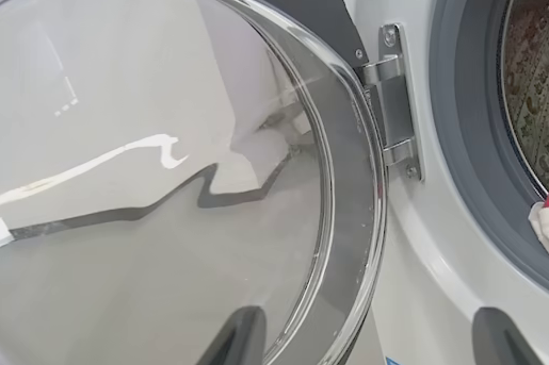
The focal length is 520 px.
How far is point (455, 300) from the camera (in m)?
0.487
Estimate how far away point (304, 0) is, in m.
0.387
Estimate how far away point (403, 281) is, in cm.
53.7
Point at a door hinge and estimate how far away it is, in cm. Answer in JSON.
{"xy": [383, 71], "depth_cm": 43.1}
